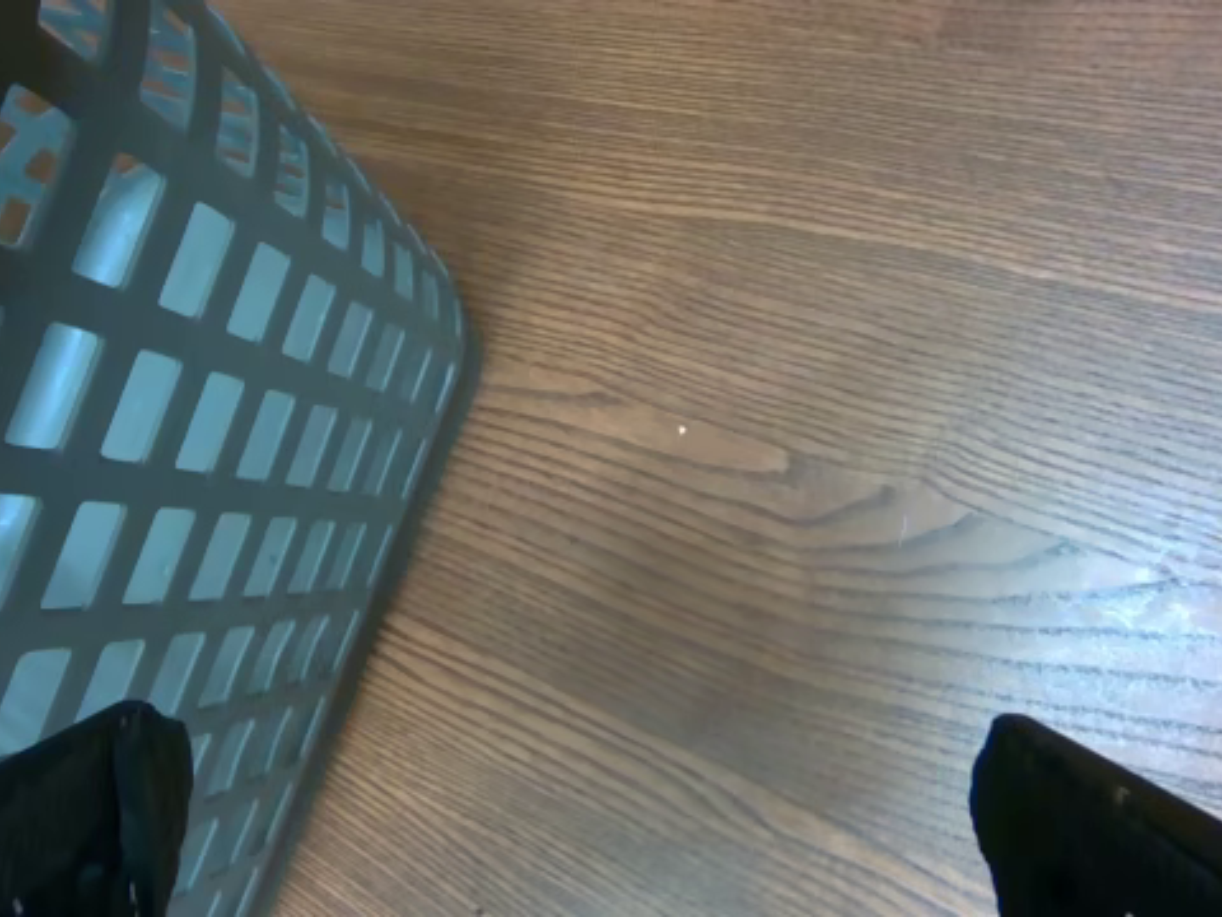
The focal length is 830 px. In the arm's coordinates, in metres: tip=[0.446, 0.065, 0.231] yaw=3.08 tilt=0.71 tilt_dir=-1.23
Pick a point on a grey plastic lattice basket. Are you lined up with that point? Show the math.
Grey plastic lattice basket: at (120, 360)
Going straight down, the gripper lands at: (766, 655)
Error right in the picture ≈ -0.116 m
Error up in the picture ≈ 0.070 m
Picture right, in the arm's axes = (cos(yaw), sin(yaw)) = (cos(3.08), sin(3.08)) = (-0.998, 0.062)
Picture up, in the arm's axes = (-sin(yaw), cos(yaw)) = (-0.062, -0.998)
Move = error right × picture right + error up × picture up = -0.116 × (-0.998, 0.062) + 0.070 × (-0.062, -0.998) = (0.111, -0.077) m
New position = tip + move = (0.446, 0.065) + (0.111, -0.077) = (0.557, -0.012) m
Length of the move = √(0.111² + (-0.077)²) = 0.135 m
Lined up (within 0.02 m)? 0.135 ≥ 0.02, so no
